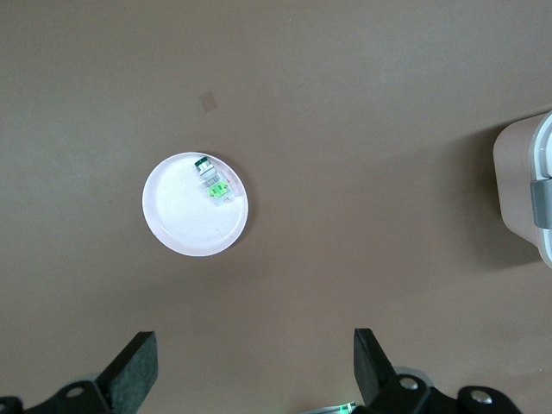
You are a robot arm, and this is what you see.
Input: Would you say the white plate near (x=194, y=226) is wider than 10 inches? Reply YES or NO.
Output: NO
